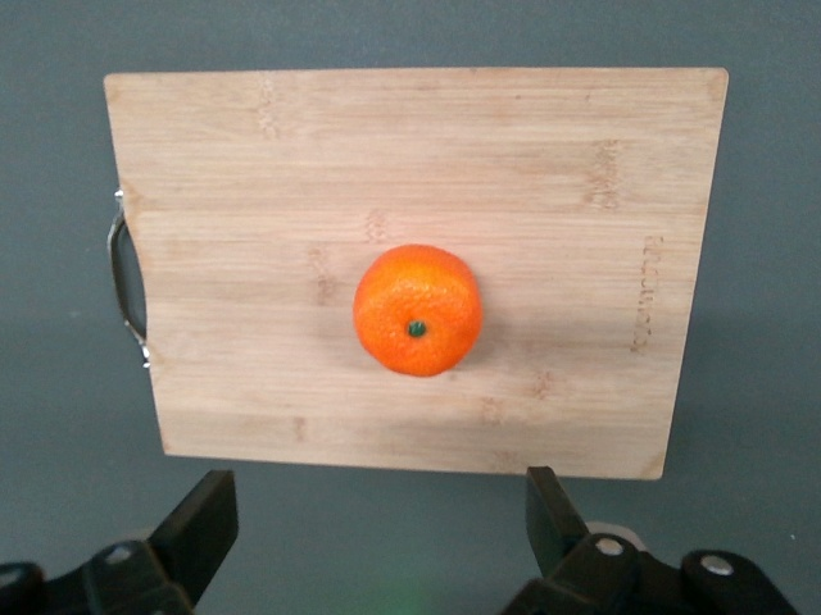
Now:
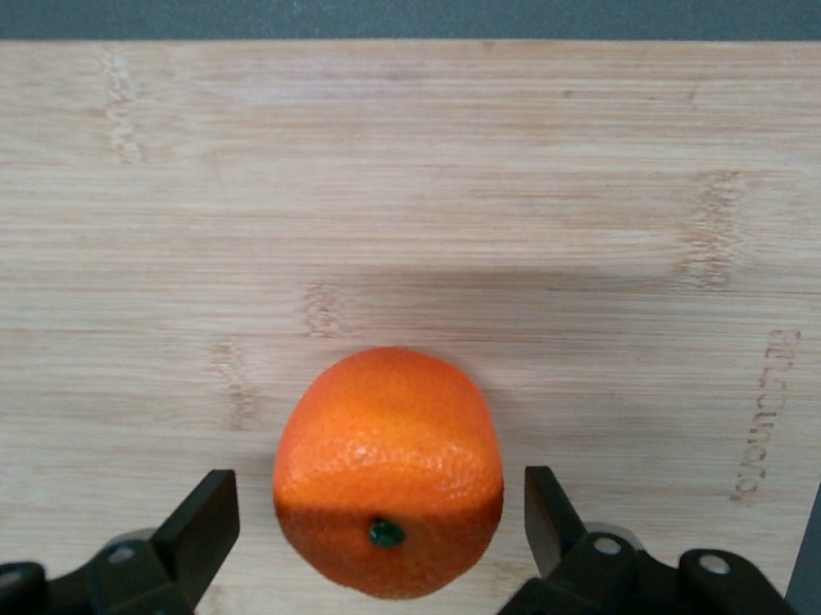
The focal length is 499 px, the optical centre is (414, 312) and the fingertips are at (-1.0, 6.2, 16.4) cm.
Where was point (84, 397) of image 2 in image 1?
[227, 285]
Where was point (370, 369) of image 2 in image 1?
[405, 250]
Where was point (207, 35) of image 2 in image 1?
[314, 66]
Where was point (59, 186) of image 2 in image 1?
[227, 153]
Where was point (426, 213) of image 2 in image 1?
[439, 166]
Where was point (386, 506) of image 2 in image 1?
[417, 312]
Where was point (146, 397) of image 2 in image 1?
[266, 284]
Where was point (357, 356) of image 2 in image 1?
[397, 248]
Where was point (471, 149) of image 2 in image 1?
[464, 128]
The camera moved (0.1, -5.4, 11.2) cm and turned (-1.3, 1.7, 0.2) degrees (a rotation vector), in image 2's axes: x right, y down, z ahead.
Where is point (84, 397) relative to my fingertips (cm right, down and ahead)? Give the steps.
In image 1: (227, 285)
Lens distortion: small
With the camera's turn undone = (227, 285) rotated by (1.3, -1.7, -0.2) degrees = (210, 274)
Disparity in x = 210 - 84 = 126 px
Pixels from centre = 210 - 414 = -204 px
Depth = (focal length * move right - pixels from centre * move ahead) / disparity = (499 * 0.1 - (-204) * 11.2) / 126 = (49.9 - (-2284.8)) / 126 = 2334.7 / 126 = 18.5 cm
Right of the camera ≈ -12.4 cm
Down from the camera ≈ 3.2 cm
From the fingertips = (right, down, depth) - fingertips = (-12.4, 3.2, 18.5) - (-1.0, 6.2, 16.4) = (-11.4, -3.0, 2.1) cm
Between the fingers? no
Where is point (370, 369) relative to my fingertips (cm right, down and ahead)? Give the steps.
In image 1: (405, 250)
Lens distortion: small
With the camera's turn undone = (405, 250) rotated by (1.3, -1.7, -0.2) degrees = (390, 238)
Disparity in y = 238 - 369 = -131 px
Pixels from centre = 238 - 312 = -74 px
Depth = (focal length * move down - pixels from centre * move ahead) / disparity = (499 * (-5.4) - (-74) * 11.2) / (-131) = (-2694.6 - (-828.8)) / (-131) = -1865.8 / (-131) = 14.2 cm
Right of the camera = (x - centre x) * depth / focal length = (370 - 414) * 14.2 / 499 = -1.3 cm
Down from the camera = (y - centre y) * depth / focal length = (369 - 312) * 14.2 / 499 = 1.6 cm
From the fingertips = (right, down, depth) - fingertips = (-1.3, 1.6, 14.2) - (-1.0, 6.2, 16.4) = (-0.3, -4.6, -2.2) cm
Between the fingers? no
